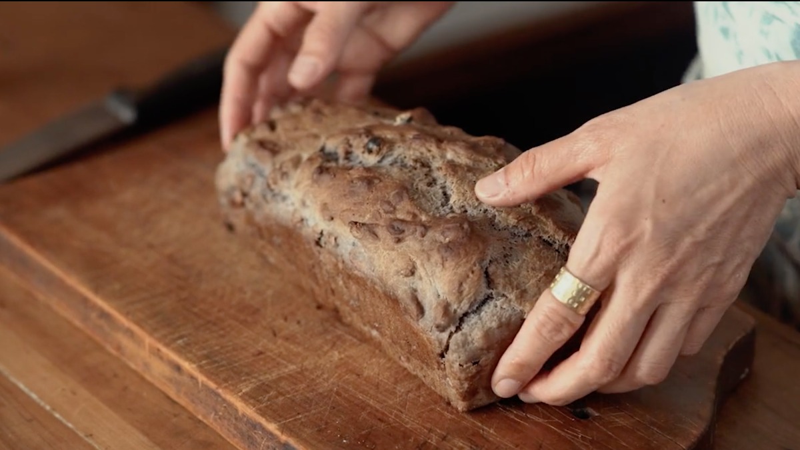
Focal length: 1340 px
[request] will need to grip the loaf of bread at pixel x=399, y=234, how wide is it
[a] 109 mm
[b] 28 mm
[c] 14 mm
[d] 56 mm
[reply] a
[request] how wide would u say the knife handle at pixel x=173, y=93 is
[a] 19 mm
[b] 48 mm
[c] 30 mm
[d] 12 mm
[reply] c
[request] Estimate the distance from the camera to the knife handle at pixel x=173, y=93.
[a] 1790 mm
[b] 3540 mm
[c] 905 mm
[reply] c
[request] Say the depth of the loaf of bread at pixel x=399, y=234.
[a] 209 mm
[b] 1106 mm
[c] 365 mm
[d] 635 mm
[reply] d
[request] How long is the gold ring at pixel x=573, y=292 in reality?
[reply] 21 mm.
